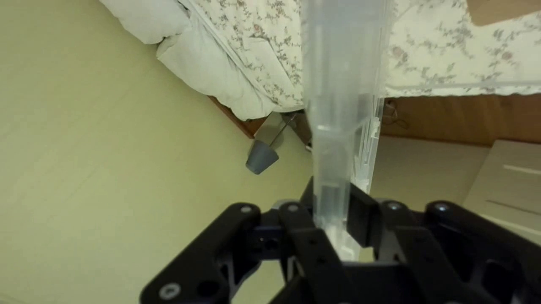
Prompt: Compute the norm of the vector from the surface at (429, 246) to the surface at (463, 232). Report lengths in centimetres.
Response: 2.4 cm

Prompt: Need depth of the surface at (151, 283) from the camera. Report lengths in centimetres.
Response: 8.5 cm

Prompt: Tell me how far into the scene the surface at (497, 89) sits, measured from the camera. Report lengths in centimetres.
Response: 85.7 cm

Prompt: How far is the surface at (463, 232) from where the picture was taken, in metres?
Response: 0.108 m

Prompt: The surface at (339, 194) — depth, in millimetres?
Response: 135 mm

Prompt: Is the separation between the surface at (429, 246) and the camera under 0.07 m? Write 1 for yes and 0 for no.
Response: 0

